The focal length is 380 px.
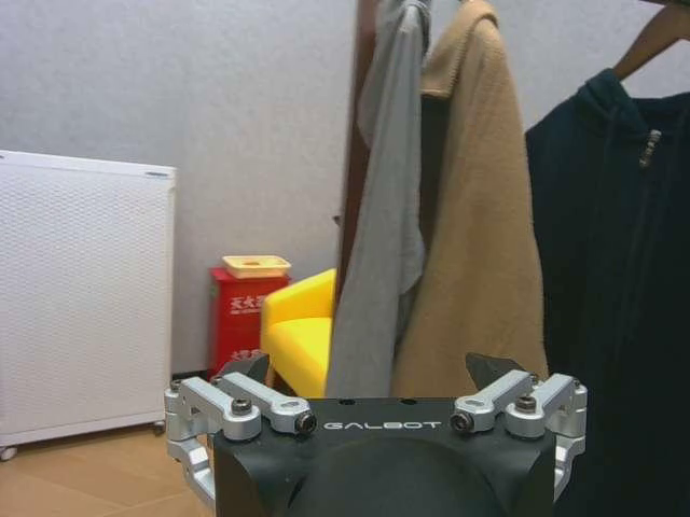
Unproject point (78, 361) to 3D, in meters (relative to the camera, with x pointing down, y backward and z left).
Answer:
(0.311, -1.148, 0.787)

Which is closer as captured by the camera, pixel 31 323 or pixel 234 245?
pixel 31 323

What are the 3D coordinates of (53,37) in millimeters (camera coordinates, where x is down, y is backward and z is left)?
(-694, -1171, 877)

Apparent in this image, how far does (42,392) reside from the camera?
1126mm

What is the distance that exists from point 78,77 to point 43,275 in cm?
65.3

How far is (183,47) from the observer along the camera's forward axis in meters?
1.31

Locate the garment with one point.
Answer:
[615, 270]

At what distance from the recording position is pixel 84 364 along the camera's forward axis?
1.16m

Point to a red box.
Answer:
(243,312)

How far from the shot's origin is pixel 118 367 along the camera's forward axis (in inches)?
47.25

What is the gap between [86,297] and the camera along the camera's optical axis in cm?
111.7

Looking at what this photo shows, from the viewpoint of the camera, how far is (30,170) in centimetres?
100.3

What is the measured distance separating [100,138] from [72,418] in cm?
91.3

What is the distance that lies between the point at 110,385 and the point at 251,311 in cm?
51.1

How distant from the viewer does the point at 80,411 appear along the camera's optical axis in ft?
3.88

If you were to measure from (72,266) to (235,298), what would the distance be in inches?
20.48

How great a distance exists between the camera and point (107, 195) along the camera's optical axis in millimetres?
1090

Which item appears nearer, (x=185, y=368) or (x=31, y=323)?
(x=31, y=323)
